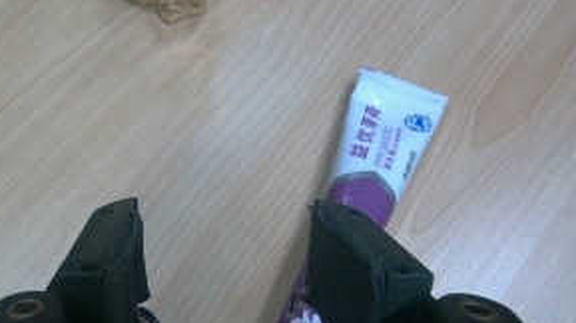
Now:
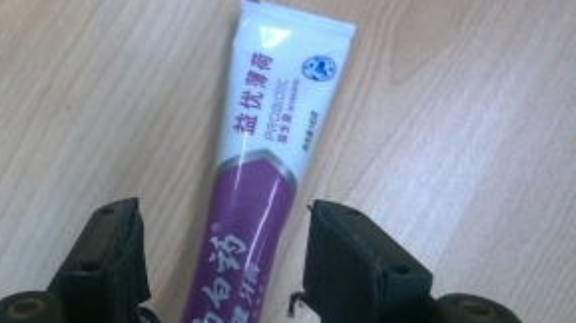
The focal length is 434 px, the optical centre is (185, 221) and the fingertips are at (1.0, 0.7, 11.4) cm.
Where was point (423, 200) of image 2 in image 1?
[496, 238]
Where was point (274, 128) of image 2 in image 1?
[381, 158]
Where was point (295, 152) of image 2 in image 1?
[397, 178]
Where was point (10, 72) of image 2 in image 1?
[170, 94]
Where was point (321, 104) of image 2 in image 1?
[419, 148]
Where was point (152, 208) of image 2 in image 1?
[268, 211]
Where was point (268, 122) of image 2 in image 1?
[377, 153]
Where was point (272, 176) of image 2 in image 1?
[378, 190]
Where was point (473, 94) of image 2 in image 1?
[541, 162]
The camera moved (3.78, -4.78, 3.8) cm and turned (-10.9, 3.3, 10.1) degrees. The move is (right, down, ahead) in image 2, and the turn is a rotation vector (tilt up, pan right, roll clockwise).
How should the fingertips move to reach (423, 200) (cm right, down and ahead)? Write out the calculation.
In image 1: (496, 238)
Lens distortion: small
Without the rotation = (496, 238) rotated by (10.9, -3.3, -10.1) degrees = (457, 104)
Parallax in y = 104 - 200 = -96 px
Pixels from centre = 104 - 221 = -117 px
Depth = (focal length * move down - pixels from centre * move ahead) / parallax = (434 * (-4.78) - (-117) * 3.8) / (-96) = (-2074.52 - (-444.6)) / (-96) = -1629.92 / (-96) = 17.0 cm
Right of the camera = (x - centre x) * depth / focal length = (423 - 185) * 17.0 / 434 = 9.3 cm
Down from the camera = (y - centre y) * depth / focal length = (200 - 221) * 17.0 / 434 = -0.8 cm
Offset = (right, down, depth) - fingertips = (9.3, -0.8, 17.0) - (1.0, 0.7, 11.4) = (8.3, -1.5, 5.6) cm
Between the fingers? no
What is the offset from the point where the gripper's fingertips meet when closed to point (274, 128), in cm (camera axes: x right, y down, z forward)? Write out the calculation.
In image 1: (381, 158)
Lens distortion: small
Without the rotation = (381, 158) rotated by (10.9, -3.3, -10.1) degrees = (340, 40)
Parallax in y = 40 - 128 = -88 px
Pixels from centre = 40 - 221 = -181 px
Depth = (focal length * move down - pixels from centre * move ahead) / parallax = (434 * (-4.78) - (-181) * 3.8) / (-88) = (-2074.52 - (-687.8)) / (-88) = -1386.72 / (-88) = 15.8 cm
Right of the camera = (x - centre x) * depth / focal length = (274 - 185) * 15.8 / 434 = 3.2 cm
Down from the camera = (y - centre y) * depth / focal length = (128 - 221) * 15.8 / 434 = -3.4 cm
Offset = (right, down, depth) - fingertips = (3.2, -3.4, 15.8) - (1.0, 0.7, 11.4) = (2.2, -4.1, 4.4) cm
Between the fingers? no
